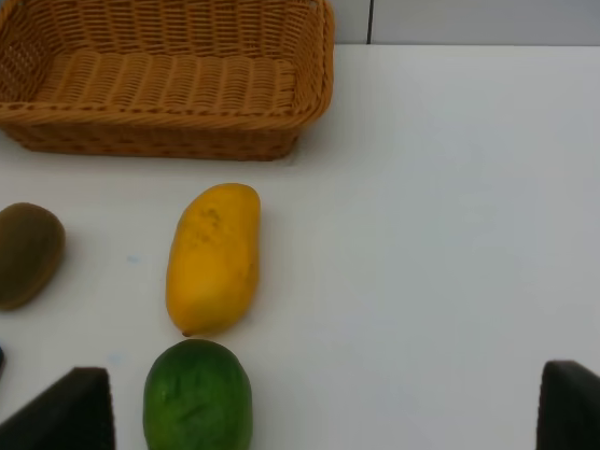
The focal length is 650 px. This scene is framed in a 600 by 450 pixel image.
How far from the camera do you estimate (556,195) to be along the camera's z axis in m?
0.506

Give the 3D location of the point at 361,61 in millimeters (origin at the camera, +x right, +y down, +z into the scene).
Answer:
(58, -154, 618)

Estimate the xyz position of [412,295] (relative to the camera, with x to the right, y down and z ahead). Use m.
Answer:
(0.077, 0.049, 0.445)

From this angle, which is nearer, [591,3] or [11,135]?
[11,135]

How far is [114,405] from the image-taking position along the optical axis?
1.294 ft

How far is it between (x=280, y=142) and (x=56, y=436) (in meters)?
0.417

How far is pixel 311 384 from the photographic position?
1.320 feet

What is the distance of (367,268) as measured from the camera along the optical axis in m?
0.460

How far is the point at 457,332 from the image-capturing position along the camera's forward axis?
42.6cm

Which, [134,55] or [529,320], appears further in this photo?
[134,55]

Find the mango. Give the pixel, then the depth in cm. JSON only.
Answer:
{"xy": [214, 255], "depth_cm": 40.7}

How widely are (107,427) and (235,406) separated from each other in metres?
0.226

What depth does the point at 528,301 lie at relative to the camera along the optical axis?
44.1cm

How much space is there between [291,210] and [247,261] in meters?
0.089

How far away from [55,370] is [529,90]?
45.4 cm

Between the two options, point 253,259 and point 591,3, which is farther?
point 591,3

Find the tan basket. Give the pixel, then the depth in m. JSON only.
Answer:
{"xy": [150, 72], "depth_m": 0.604}

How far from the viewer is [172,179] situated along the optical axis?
519 millimetres

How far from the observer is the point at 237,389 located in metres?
0.342
